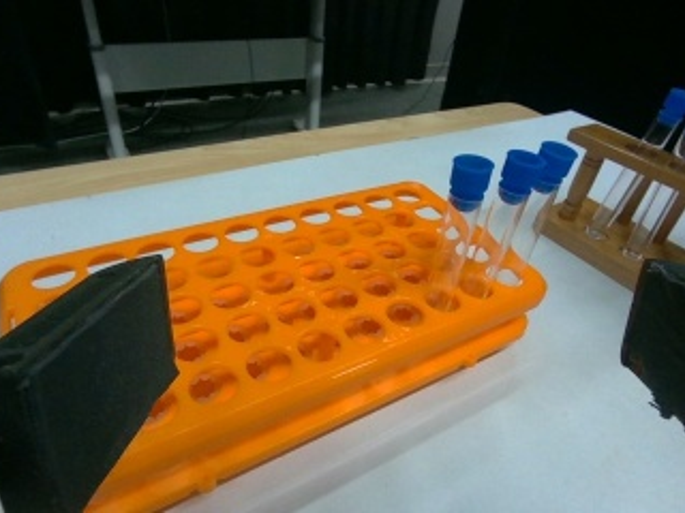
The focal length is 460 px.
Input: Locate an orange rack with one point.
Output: (275, 311)
